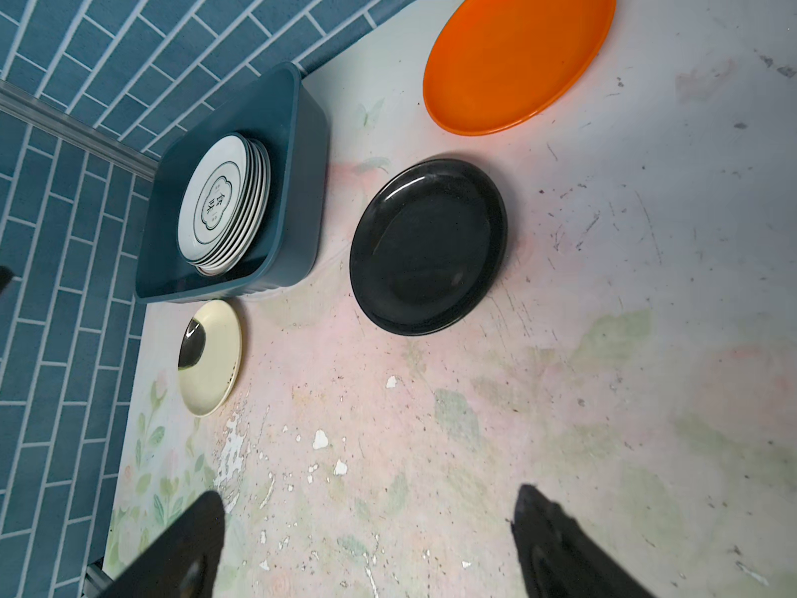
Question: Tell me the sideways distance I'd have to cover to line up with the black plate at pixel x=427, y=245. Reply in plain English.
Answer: The side-to-side move that centers the gripper on the black plate at pixel x=427, y=245 is 63 millimeters right.

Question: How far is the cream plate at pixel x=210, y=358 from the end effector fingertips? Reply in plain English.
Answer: The separation between the fingertips and the cream plate at pixel x=210, y=358 measures 442 millimeters.

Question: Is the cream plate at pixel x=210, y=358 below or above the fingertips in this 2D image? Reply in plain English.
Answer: In the 2D image, the cream plate at pixel x=210, y=358 is above the fingertips.

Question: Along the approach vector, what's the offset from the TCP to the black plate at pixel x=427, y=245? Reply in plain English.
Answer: The axial distance from the jaws to the black plate at pixel x=427, y=245 is 240 millimeters.

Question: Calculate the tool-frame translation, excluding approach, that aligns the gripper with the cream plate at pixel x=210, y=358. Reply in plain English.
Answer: The alignment correction needed for the cream plate at pixel x=210, y=358 in the gripper's own frame is 212 millimeters left and 183 millimeters down.

